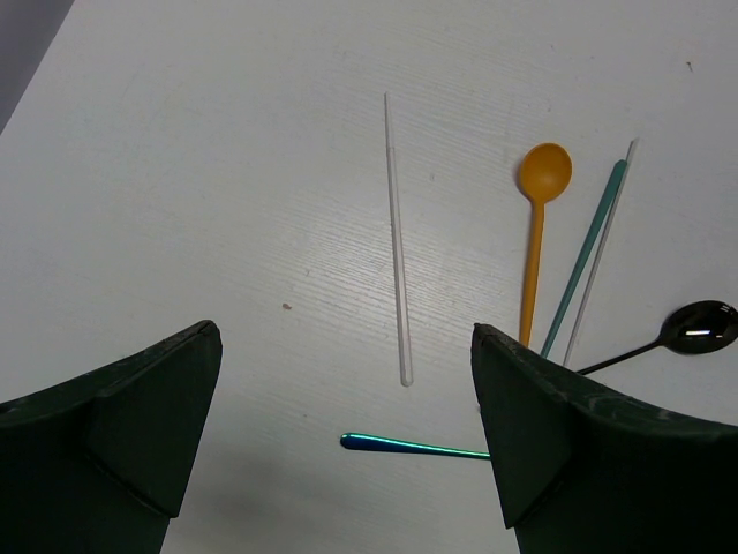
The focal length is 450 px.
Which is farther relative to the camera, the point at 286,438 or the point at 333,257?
the point at 333,257

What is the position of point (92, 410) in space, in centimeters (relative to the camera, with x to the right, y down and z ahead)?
(-4.8, 2.3, 8.0)

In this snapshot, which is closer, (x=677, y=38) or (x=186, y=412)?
(x=186, y=412)

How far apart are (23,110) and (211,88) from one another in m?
0.145

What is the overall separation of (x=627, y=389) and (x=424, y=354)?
0.160 meters

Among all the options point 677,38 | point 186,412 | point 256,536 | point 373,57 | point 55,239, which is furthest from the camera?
point 677,38

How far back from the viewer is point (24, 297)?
325mm

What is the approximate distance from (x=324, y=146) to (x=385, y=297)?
0.129m

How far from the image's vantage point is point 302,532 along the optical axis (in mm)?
311

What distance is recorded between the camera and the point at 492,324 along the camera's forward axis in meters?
0.344

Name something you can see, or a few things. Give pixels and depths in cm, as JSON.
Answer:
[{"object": "teal chopstick", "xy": [586, 256], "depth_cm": 35.5}, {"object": "orange spoon", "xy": [537, 219], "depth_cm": 35.7}, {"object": "black spoon", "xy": [692, 327], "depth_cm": 33.9}, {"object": "white chopstick", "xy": [397, 254], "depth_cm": 34.6}]

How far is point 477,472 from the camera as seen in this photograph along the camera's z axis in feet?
1.068

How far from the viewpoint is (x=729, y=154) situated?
384mm

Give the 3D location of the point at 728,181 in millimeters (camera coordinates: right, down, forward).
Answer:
(312, -84, 380)

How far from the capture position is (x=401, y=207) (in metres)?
0.355

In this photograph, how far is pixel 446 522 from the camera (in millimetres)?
318

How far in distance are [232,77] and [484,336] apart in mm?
324

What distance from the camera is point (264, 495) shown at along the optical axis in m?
0.313
